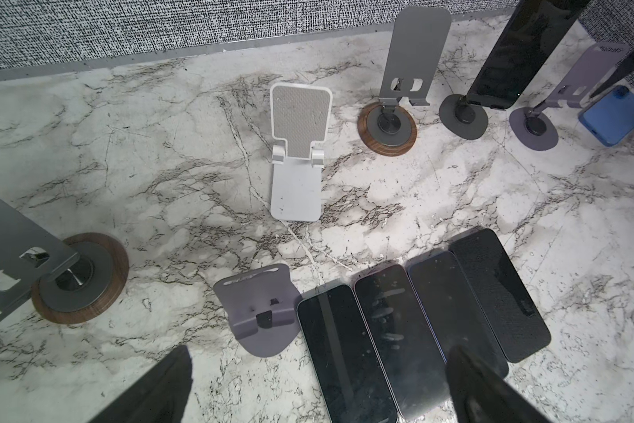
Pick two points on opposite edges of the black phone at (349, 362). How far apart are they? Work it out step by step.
Real span ≈ 7.0 cm
Opposite edges: (316, 374), (376, 354)
Apparent span = √((376 − 316)² + (374 − 354)²) = 63 px
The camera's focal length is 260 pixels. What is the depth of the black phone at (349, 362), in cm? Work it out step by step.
Depth = focal length × real span ÷ apparent span = 260 × 7.0 ÷ 63 = 28.9 cm
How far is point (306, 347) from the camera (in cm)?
29.9
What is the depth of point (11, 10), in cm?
35.2
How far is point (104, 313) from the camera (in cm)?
28.8
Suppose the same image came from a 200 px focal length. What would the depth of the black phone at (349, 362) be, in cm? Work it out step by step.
Depth = focal length × real span ÷ apparent span = 200 × 7.0 ÷ 63 = 22.2 cm
